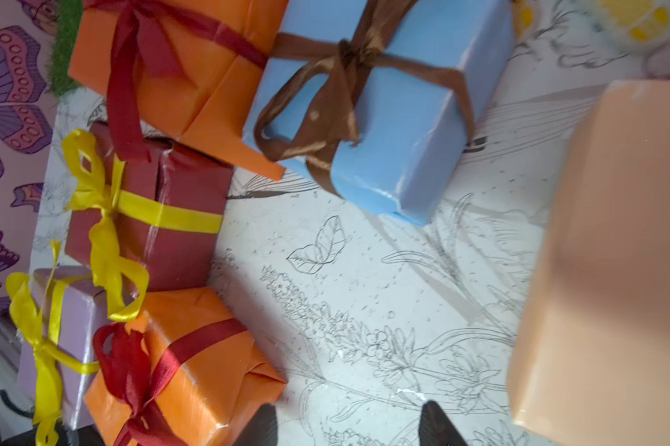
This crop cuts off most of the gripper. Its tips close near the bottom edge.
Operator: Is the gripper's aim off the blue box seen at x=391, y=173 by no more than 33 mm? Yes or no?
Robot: No
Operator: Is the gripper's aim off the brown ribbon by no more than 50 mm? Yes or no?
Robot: No
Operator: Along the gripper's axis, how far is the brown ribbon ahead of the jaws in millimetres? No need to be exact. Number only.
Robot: 139
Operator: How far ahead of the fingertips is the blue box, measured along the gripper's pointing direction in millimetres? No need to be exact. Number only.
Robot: 108
